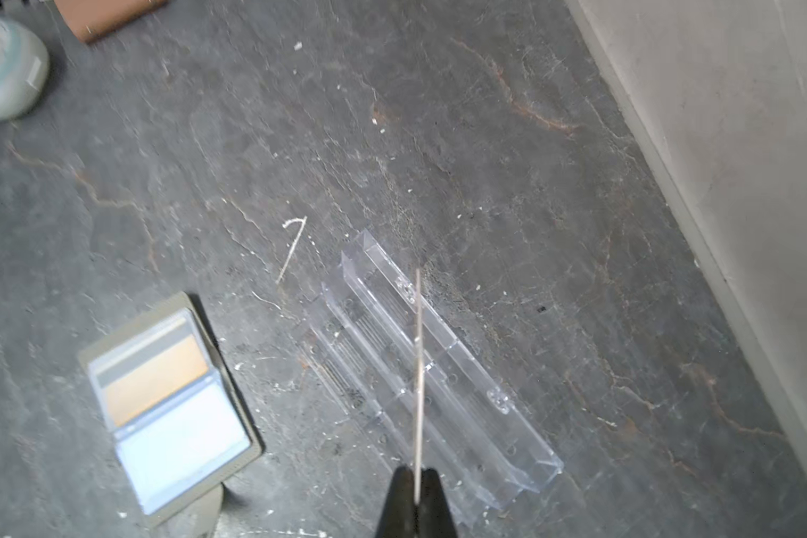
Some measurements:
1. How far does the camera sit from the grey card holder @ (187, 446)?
Roughly 30.2 cm.
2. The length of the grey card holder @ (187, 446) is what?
Roughly 17.6 cm.
